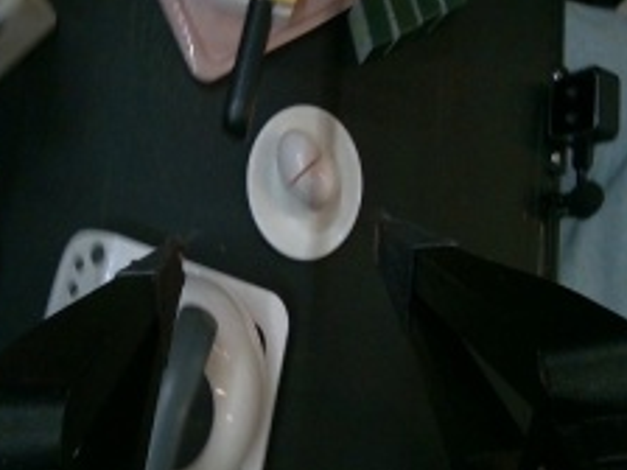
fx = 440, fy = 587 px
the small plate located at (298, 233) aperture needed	11 cm
